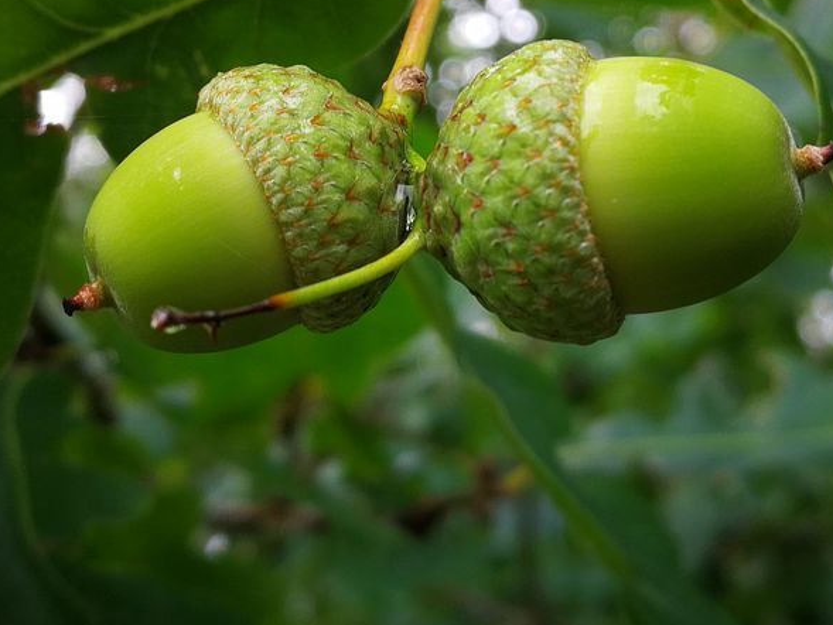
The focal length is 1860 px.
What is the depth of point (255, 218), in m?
0.11
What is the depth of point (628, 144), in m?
0.11
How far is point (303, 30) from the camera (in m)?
0.14
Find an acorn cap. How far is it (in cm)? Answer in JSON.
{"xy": [523, 195], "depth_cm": 10.9}
